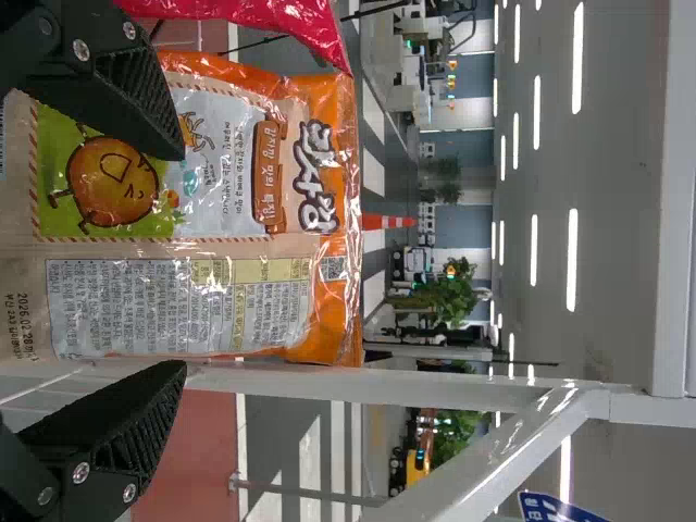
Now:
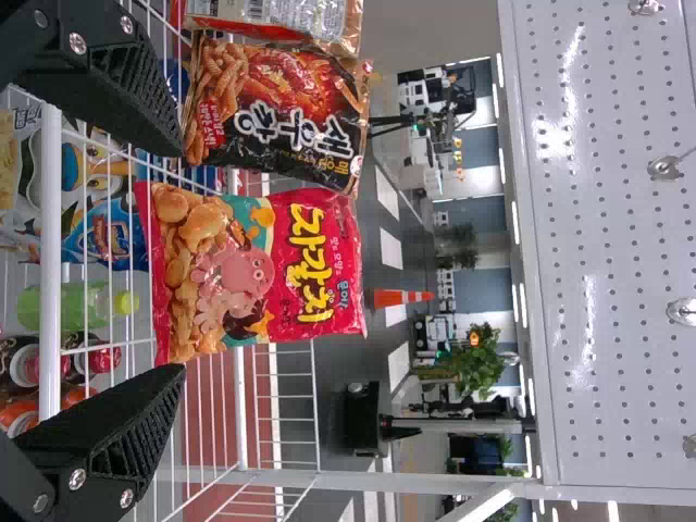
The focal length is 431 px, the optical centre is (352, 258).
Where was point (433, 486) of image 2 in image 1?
[425, 393]
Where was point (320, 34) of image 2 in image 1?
out of view
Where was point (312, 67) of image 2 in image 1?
out of view
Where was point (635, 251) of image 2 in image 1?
out of view
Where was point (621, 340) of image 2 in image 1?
out of view
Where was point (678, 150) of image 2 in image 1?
out of view
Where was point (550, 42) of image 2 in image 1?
out of view
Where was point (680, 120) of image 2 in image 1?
out of view
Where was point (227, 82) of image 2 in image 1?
out of view
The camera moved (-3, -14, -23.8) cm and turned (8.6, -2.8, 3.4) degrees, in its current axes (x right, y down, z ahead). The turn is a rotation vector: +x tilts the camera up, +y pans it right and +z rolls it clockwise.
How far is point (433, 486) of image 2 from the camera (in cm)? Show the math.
In image 1: (425, 393)
Lens distortion: small
Corrected for the turn = (425, 393) rotated by (-8.6, 2.8, -3.4) degrees = (463, 464)
Shift in x = 463 - 433 = 30 px
Pixels from centre = 463 - 352 = 111 px
Depth = (focal length · move right - pixels from centre · move ahead) / shift = (431 · (-3) - 111 · (-23.8)) / 30 = (-1293 - (-2641.8)) / 30 = 1348.8 / 30 = 45.0 cm
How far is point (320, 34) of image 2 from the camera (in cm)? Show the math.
In image 1: out of view, so can't triangulate
Depth ≈ 48.6 cm
